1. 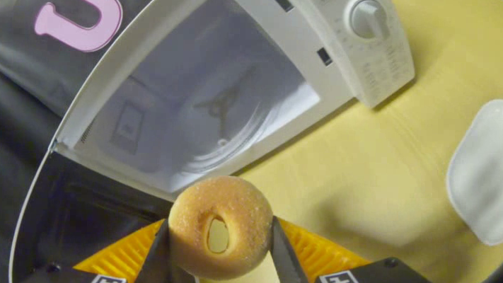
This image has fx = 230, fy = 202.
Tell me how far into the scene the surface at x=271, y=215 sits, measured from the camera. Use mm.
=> Around 141mm.
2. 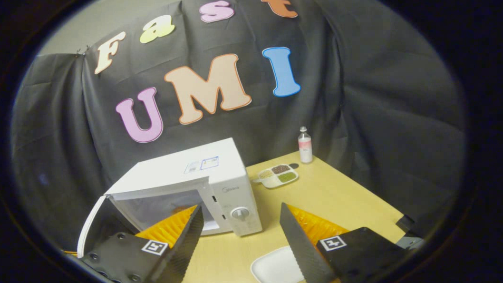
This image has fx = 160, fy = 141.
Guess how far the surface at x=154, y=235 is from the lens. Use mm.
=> The depth is 69mm.
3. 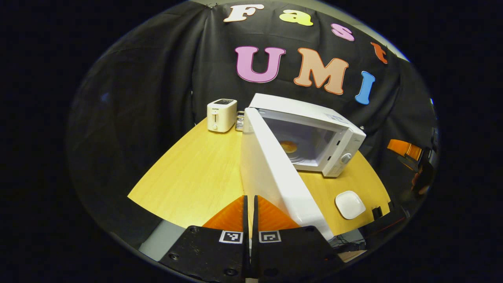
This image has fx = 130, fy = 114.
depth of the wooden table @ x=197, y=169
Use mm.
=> Approximately 402mm.
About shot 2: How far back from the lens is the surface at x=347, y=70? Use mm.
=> Roughly 656mm from the viewpoint.
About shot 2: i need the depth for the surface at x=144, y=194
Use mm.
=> Estimated at 285mm.
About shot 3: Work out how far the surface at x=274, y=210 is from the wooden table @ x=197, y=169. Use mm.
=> Around 368mm, point to point.
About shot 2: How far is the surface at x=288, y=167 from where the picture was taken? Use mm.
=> It's 683mm away.
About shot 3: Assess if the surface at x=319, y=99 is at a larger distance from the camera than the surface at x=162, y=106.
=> yes
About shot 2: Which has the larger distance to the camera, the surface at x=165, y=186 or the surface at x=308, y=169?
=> The surface at x=308, y=169 is deeper.
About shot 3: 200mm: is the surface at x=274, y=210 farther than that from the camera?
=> no
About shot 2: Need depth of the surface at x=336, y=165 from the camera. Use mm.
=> I'd say 889mm.
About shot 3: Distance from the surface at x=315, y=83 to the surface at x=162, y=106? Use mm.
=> Best guess: 919mm.
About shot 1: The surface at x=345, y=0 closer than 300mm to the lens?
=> yes
